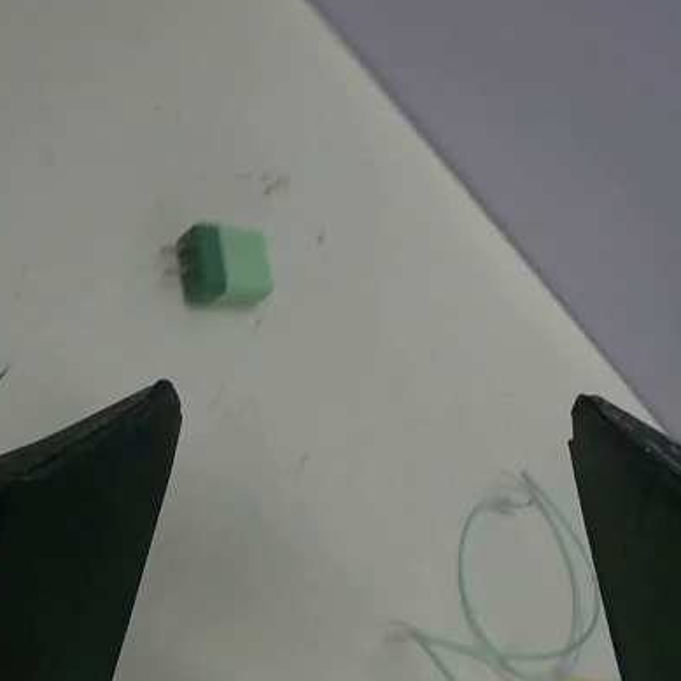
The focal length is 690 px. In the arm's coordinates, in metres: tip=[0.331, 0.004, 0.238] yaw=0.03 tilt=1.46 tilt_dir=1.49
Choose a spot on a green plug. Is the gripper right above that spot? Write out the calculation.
Green plug: at (224, 266)
Going straight down, the gripper lands at: (28, 557)
Error right in the picture ≈ 0.049 m
Error up in the picture ≈ 0.158 m
Picture right, in the arm's axes = (cos(yaw), sin(yaw)) = (cos(0.03), sin(0.03)) = (1.000, 0.030)
Picture up, in the arm's axes = (-sin(yaw), cos(yaw)) = (-0.030, 1.000)
Move = error right × picture right + error up × picture up = 0.049 × (1.000, 0.030) + 0.158 × (-0.030, 1.000) = (0.044, 0.159) m
Goal = tip + move = (0.331, 0.004) + (0.044, 0.159) = (0.375, 0.163) m
Length of the move = √(0.044² + 0.159²) = 0.165 m
Lined up (within 0.02 m)? 0.165 ≥ 0.02, so no
